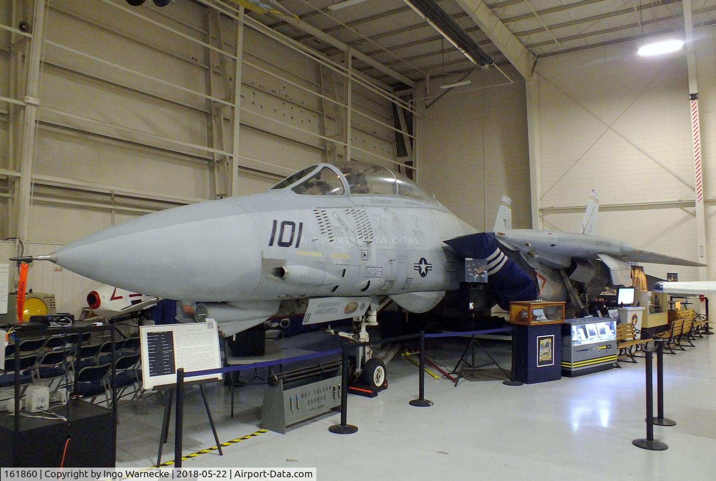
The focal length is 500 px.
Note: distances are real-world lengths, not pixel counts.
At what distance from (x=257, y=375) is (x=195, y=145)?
5342 mm

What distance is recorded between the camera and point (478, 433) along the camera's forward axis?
15.7ft

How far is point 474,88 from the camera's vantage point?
57.1 feet

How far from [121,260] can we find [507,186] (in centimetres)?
1485

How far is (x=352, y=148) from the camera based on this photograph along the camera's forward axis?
1521 centimetres

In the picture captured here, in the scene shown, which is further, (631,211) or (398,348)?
(631,211)

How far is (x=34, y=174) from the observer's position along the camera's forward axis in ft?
26.8

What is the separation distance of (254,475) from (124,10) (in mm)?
8975

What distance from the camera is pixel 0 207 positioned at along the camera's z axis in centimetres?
826

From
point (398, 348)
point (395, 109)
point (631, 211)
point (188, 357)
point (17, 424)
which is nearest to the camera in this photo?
point (17, 424)

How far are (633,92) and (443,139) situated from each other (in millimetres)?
6057

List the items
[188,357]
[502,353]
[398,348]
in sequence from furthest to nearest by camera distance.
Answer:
[502,353] > [398,348] > [188,357]

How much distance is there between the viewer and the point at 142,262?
3820 mm

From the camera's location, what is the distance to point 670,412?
558 centimetres

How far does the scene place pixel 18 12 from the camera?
8562mm

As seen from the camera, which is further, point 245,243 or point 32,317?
point 32,317

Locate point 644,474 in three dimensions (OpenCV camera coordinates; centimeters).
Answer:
(217, 178, 378)

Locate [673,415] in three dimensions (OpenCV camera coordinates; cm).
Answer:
(344, 191, 543)

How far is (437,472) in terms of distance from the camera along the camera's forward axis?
12.5ft

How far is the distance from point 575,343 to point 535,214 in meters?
8.77

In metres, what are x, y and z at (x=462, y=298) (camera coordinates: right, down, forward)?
(1.60, 0.90, 7.62)

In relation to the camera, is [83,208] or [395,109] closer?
[83,208]

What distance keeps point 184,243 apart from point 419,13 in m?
9.39
